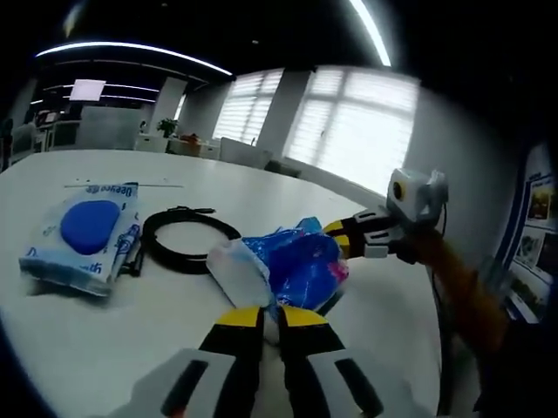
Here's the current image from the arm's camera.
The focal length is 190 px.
Where along the depth axis is the surface at (196,149), counting from the camera, in metres? 2.83 meters
Any idea how far the surface at (251,297) is from the surface at (151,286), in metres? 0.09 meters
Which one is deeper in the image, the surface at (404,92) or the surface at (251,297)? the surface at (404,92)
